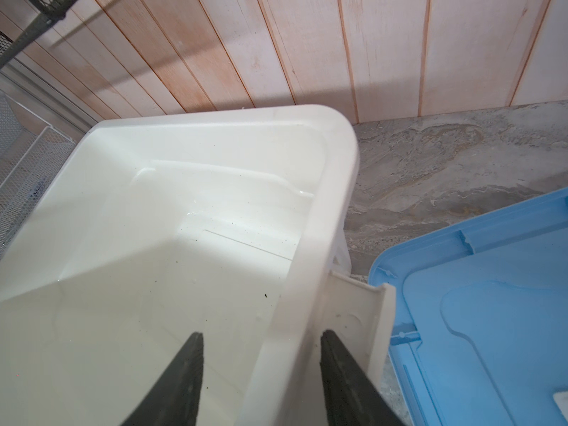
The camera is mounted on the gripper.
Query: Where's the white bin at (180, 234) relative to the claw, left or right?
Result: left
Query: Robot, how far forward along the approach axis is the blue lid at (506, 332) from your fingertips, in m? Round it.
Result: 0.05 m
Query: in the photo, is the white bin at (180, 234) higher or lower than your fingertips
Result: higher
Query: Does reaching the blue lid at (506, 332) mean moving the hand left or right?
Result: right
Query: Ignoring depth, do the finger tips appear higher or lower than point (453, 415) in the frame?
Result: higher
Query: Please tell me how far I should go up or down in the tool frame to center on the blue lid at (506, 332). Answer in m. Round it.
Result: down 0.07 m
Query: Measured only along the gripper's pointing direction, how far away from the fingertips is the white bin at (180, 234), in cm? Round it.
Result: 27 cm
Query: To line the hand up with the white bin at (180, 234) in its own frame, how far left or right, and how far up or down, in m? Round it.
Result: left 0.13 m, down 0.12 m
